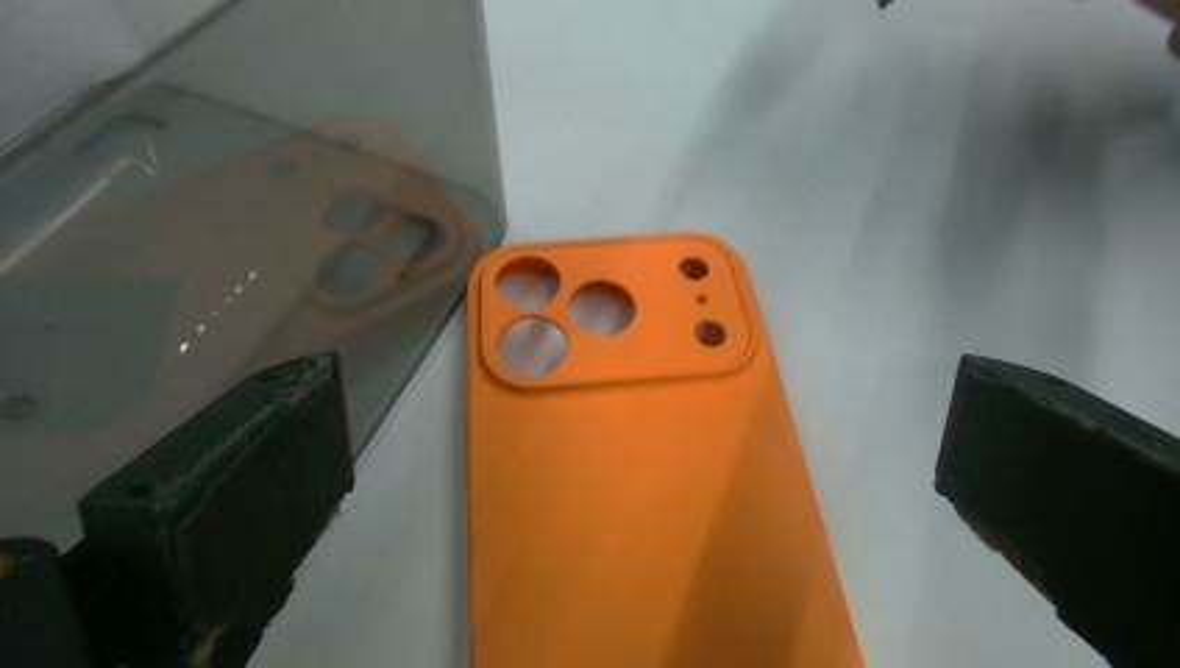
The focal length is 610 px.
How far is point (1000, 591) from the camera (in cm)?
13.3
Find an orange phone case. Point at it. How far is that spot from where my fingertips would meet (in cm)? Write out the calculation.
Where the fingertips would meet: pixel (641, 374), depth ≈ 11.4 cm
Orange phone case: pixel (652, 563), depth ≈ 12.3 cm
Forward = object depth − fingertip depth = 12.3 − 11.4 = 0.9 cm
Right of the fingertips ≈ 0.3 cm
Down from the fingertips ≈ 3.9 cm
Distance = √(forward² + right² + down²) = √(0.9² + 0.3² + 3.9²) = 4.0 cm
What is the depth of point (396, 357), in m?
0.156
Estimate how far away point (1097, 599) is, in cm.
5.9
